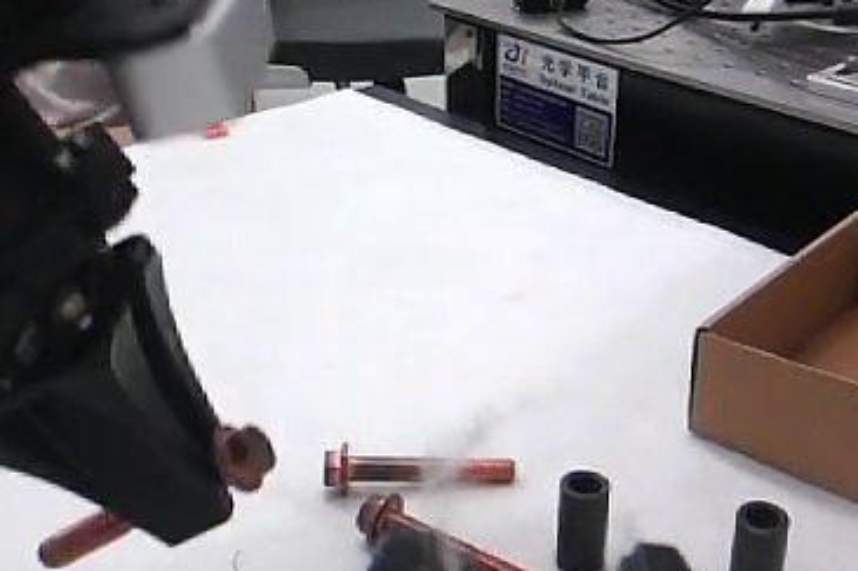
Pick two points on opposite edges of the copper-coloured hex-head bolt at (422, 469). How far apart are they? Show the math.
Physical size ~ 7.1 cm
Endpoints: (325, 469), (515, 469)
Apparent size = 515 - 325 = 190 px
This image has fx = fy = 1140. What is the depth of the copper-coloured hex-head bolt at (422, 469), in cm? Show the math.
Distance = focal length * physical size / apparent size = 1140 * 7.1 / 190 = 42.6 cm
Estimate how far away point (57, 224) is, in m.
0.259
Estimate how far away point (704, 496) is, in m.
0.426
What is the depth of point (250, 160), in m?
0.716
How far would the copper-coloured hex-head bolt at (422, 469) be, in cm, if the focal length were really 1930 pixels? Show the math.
Distance = focal length * physical size / apparent size = 1930 * 7.1 / 190 = 72.1 cm
